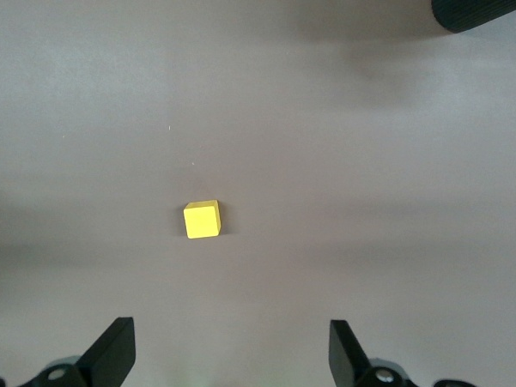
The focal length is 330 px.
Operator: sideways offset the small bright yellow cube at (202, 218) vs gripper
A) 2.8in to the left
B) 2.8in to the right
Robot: A) 2.8in to the left
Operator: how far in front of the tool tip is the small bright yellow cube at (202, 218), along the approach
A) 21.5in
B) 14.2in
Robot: B) 14.2in
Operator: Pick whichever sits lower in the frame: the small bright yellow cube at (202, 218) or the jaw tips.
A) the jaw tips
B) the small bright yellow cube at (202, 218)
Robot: A) the jaw tips
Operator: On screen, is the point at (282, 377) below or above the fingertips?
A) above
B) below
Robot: B) below
